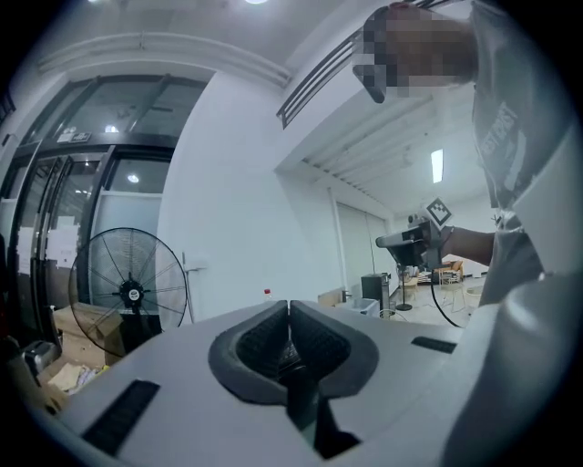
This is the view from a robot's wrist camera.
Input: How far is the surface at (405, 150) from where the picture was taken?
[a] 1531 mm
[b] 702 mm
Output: a
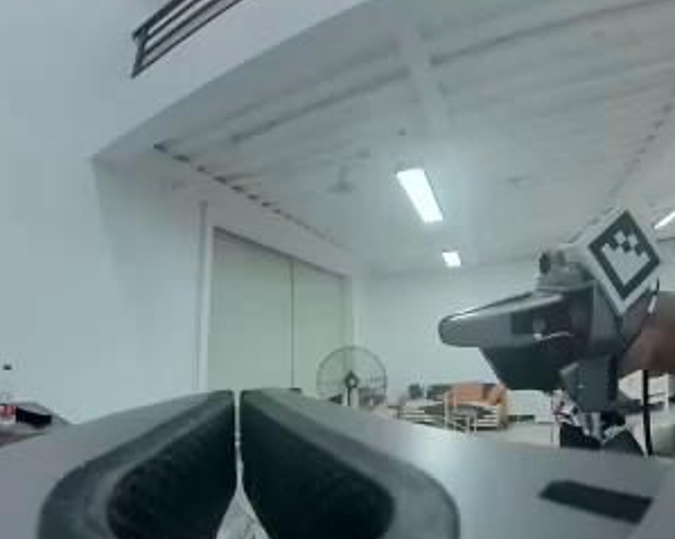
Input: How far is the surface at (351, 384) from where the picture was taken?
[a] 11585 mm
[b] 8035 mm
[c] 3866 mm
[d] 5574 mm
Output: c
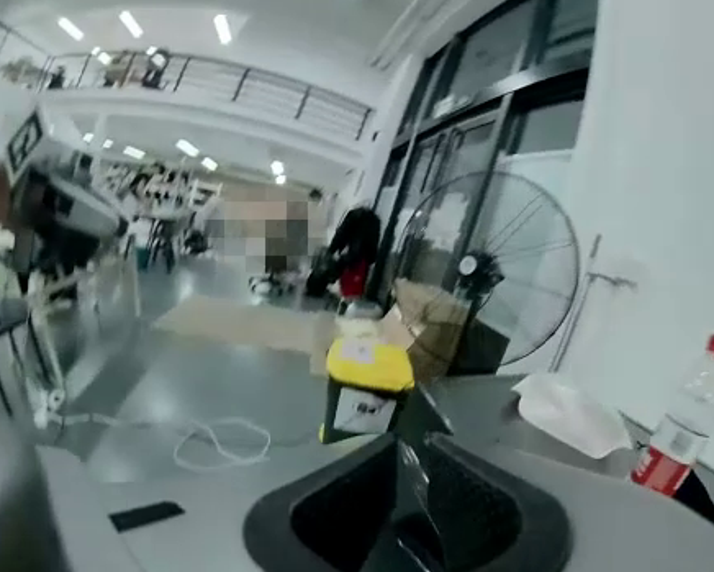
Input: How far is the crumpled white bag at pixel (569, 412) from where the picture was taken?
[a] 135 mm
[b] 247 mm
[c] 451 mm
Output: b
